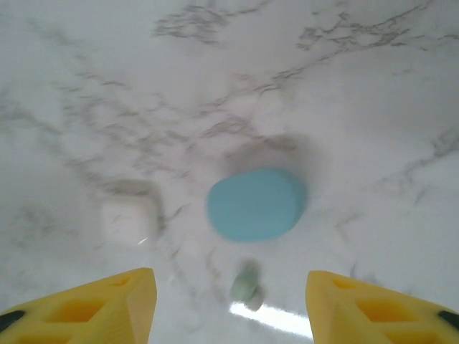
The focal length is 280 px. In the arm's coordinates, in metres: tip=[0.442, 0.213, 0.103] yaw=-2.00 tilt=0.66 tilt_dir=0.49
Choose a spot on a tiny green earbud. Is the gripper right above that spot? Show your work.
Tiny green earbud: at (245, 289)
Where the gripper would land: (309, 224)
Offset right in the image ≈ -0.039 m
Offset up in the image ≈ -0.047 m
Image right, in the arm's axes = (cos(yaw), sin(yaw)) = (cos(-2.00), sin(-2.00)) = (-0.416, -0.909)
Image up, in the arm's axes = (-sin(yaw), cos(yaw)) = (0.909, -0.416)
Move = offset right × image right + offset up × image up = -0.039 × (-0.416, -0.909) + (-0.047) × (0.909, -0.416) = (-0.026, 0.055) m
Target = tip + move = (0.442, 0.213) + (-0.026, 0.055) = (0.416, 0.268) m
Distance to move = √((-0.026)² + 0.055²) = 0.061 m
Lined up (within 0.02 m)? 0.061 ≥ 0.02, so no
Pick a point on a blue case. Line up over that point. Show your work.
Blue case: at (256, 204)
Where the gripper would land: (309, 224)
Offset right in the image ≈ -0.023 m
Offset up in the image ≈ 0.014 m
Image right, in the arm's axes = (cos(yaw), sin(yaw)) = (cos(-2.00), sin(-2.00)) = (-0.416, -0.909)
Image up, in the arm's axes = (-sin(yaw), cos(yaw)) = (0.909, -0.416)
Move = offset right × image right + offset up × image up = -0.023 × (-0.416, -0.909) + 0.014 × (0.909, -0.416) = (0.022, 0.015) m
Target = tip + move = (0.442, 0.213) + (0.022, 0.015) = (0.464, 0.228) m
Distance to move = √(0.022² + 0.015²) = 0.027 m
Already lined up (within 0.02 m)? 0.027 ≥ 0.02, so no
